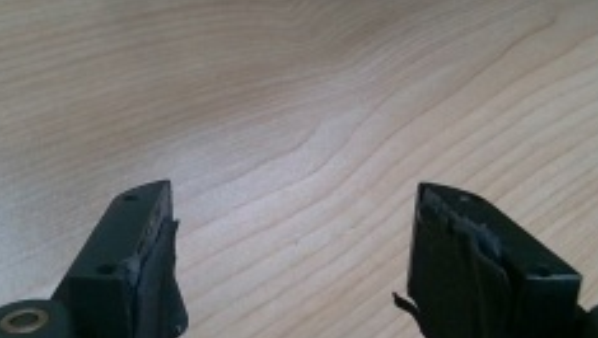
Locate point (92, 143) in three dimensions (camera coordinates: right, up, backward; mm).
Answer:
(-59, 7, -153)

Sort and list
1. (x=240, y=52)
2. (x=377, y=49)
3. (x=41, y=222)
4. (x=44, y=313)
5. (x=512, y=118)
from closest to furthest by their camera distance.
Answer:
(x=44, y=313)
(x=41, y=222)
(x=240, y=52)
(x=377, y=49)
(x=512, y=118)

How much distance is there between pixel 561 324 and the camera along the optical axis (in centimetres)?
7.4

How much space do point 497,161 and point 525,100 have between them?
0.039m

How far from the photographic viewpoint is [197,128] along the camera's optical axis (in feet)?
0.559

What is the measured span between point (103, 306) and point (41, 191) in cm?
8.3

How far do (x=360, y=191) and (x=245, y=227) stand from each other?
4.5 cm

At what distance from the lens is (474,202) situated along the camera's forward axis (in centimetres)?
9.7

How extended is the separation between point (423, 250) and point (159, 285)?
48mm

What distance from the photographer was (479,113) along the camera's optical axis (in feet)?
0.763

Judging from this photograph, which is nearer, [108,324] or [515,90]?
[108,324]

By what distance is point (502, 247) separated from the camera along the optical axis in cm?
8.0

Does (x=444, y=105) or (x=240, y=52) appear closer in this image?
(x=240, y=52)

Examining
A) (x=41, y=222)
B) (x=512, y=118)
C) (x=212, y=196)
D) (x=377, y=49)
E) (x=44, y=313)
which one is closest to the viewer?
(x=44, y=313)

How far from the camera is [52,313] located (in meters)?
0.068

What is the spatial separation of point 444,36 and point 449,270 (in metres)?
0.167

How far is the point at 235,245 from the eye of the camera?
16.2 cm

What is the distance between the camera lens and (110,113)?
0.159 metres

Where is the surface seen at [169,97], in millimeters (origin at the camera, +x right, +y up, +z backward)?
(-40, 22, -170)

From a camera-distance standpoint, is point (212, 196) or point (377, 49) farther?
point (377, 49)

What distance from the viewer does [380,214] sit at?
0.625ft

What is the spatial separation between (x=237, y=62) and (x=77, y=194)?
0.234ft

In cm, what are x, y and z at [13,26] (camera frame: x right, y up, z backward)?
(-8.3, 4.1, -15.5)
